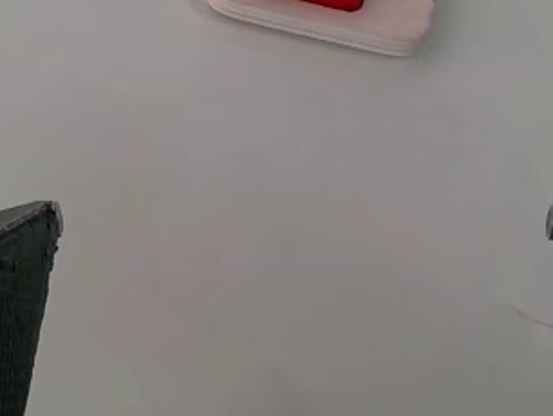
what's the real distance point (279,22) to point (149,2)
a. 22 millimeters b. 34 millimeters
b.
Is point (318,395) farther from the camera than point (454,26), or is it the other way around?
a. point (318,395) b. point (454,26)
b.
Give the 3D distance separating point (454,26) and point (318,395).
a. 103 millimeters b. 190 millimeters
a.
